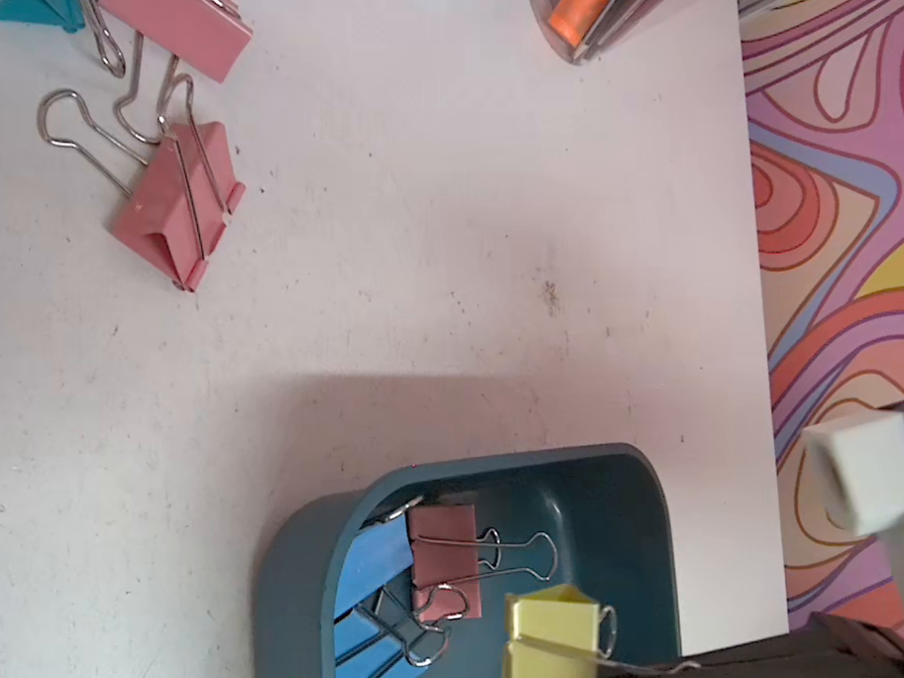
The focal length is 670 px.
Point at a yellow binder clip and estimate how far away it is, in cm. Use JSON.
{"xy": [552, 657], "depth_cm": 25.2}
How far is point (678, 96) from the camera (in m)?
0.58
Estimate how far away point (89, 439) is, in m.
0.23
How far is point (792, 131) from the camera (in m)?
0.72
